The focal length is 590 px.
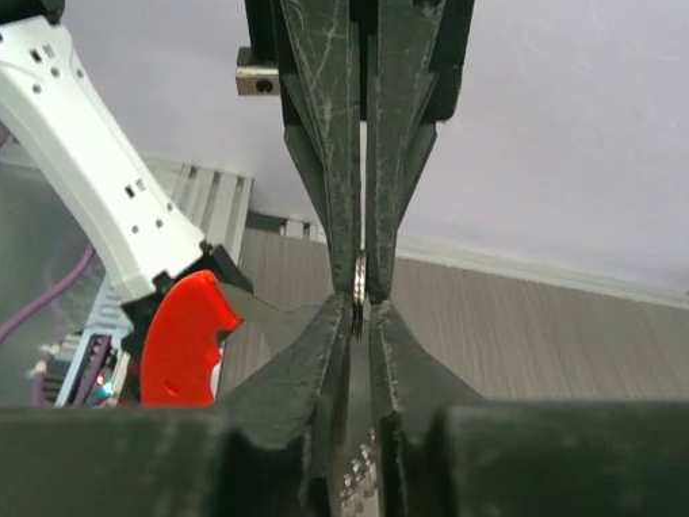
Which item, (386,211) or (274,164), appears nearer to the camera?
(386,211)

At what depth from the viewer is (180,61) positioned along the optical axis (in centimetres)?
65.5

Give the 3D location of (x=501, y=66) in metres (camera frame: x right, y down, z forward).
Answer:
(0.179, -0.217, 0.649)

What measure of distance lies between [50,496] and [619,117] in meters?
0.771

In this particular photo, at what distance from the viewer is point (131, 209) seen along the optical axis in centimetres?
41.3

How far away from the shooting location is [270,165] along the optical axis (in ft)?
2.463

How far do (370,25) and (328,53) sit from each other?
0.65 inches

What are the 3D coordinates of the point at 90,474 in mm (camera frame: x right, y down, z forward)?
(-14, 12, 33)

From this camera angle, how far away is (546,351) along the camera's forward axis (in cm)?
68.1

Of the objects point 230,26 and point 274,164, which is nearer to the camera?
point 230,26

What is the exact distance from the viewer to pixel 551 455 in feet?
0.108

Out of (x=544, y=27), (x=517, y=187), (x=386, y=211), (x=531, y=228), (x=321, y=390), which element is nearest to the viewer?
(x=321, y=390)

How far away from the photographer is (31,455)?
1.34 inches

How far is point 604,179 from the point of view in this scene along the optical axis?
2.485 ft

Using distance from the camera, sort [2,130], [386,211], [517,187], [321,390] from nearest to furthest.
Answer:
1. [321,390]
2. [386,211]
3. [2,130]
4. [517,187]

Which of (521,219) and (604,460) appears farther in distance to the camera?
(521,219)

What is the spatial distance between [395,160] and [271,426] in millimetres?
94

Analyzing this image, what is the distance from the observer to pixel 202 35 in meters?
0.632

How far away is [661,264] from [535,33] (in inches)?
17.63

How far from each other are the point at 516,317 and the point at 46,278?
0.518 meters

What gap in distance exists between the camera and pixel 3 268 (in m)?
0.571

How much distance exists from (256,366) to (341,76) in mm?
446

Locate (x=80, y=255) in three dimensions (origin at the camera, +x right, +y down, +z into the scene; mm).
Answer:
(-268, -4, 607)
